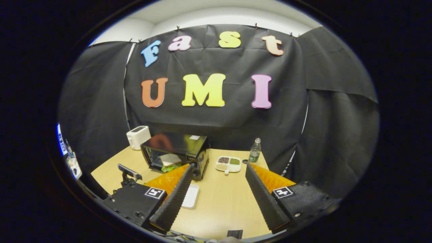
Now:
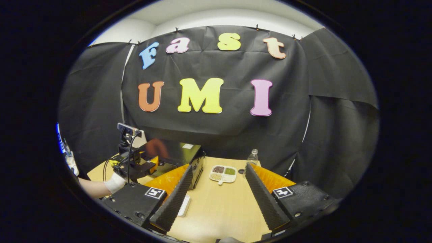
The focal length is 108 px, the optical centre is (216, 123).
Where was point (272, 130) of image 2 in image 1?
[272, 122]
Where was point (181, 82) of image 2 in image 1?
[184, 78]
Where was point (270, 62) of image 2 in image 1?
[269, 59]
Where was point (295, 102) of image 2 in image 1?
[293, 95]
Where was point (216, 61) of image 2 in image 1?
[217, 58]
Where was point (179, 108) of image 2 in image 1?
[183, 103]
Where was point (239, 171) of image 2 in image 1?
[243, 161]
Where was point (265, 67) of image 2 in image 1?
[264, 63]
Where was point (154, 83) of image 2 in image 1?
[158, 80]
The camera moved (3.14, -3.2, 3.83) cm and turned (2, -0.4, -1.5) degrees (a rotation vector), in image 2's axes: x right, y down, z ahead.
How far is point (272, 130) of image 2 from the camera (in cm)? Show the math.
In image 1: (272, 122)
Lens distortion: too large to triangulate
Depth ≈ 73.9 cm
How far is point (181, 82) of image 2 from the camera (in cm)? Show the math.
In image 1: (184, 78)
Lens distortion: too large to triangulate
Depth ≈ 74.4 cm
